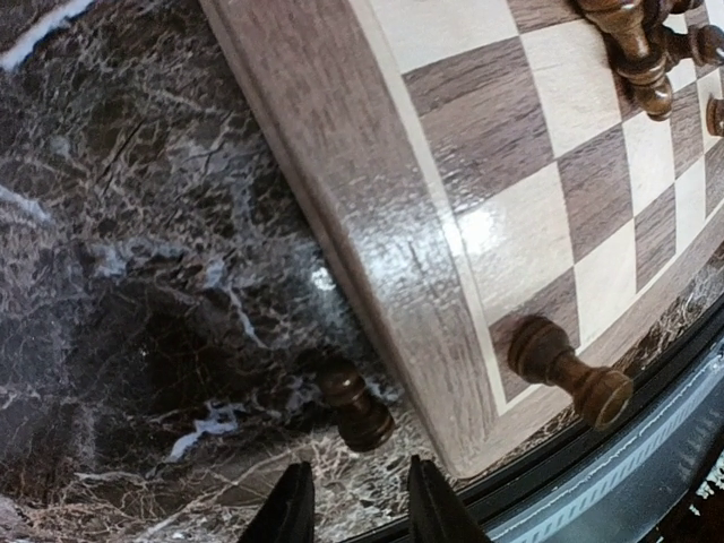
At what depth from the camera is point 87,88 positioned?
66 millimetres

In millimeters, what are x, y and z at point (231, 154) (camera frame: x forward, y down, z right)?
(81, -27, -27)

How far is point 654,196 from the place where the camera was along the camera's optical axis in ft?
0.318

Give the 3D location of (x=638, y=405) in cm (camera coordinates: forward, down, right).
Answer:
(19.2, 8.5, 18.3)

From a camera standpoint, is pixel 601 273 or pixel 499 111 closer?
pixel 499 111

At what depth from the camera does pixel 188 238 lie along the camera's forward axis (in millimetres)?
84

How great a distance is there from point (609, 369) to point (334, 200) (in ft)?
0.228

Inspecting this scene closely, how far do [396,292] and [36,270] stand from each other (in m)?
0.086

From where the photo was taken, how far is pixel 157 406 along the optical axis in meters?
0.094

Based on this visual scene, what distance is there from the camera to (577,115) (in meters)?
0.077

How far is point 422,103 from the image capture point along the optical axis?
65 mm

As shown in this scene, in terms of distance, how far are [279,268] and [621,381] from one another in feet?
0.274

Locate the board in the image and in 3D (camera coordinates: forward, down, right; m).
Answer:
[373, 226], at (0.070, -0.008, 0.004)

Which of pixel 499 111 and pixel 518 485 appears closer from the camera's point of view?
pixel 499 111

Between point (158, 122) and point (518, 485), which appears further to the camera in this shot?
point (518, 485)

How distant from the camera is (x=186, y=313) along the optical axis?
8.9cm

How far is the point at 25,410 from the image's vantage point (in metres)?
0.081

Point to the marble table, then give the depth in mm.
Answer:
(125, 283), 82 mm
